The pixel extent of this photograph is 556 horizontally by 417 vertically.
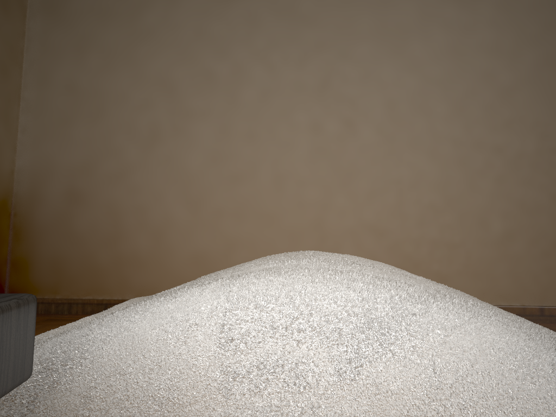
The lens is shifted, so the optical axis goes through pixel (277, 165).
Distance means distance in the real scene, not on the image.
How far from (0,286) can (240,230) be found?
1610 millimetres

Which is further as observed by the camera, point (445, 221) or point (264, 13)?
point (264, 13)

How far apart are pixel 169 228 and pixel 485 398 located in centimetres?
295

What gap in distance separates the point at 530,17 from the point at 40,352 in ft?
11.4

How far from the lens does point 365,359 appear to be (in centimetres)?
34

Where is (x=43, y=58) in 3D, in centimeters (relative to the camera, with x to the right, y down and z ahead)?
(-165, -75, 338)

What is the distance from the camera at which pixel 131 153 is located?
3237 mm

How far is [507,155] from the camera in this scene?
3025mm

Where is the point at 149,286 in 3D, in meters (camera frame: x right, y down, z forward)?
(-0.83, 0.78, 3.11)

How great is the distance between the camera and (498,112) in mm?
3065

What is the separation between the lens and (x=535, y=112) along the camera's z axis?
3045mm

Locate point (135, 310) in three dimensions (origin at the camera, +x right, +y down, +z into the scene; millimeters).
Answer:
(-127, 130, 428)

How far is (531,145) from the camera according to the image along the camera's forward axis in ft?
9.90

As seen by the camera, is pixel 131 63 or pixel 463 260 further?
pixel 131 63

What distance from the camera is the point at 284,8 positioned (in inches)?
129

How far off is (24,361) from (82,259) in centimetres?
319

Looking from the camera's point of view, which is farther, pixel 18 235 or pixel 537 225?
pixel 18 235

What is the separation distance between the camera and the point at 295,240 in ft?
10.1

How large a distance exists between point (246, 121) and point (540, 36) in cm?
199

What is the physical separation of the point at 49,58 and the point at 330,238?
232 centimetres

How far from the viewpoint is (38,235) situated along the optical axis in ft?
10.6
